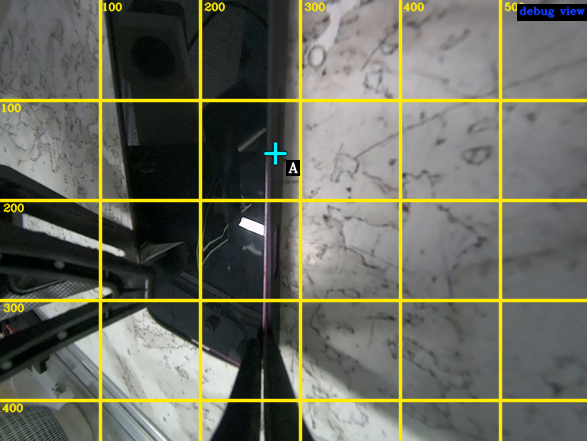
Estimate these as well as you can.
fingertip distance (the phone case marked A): 0.070 m
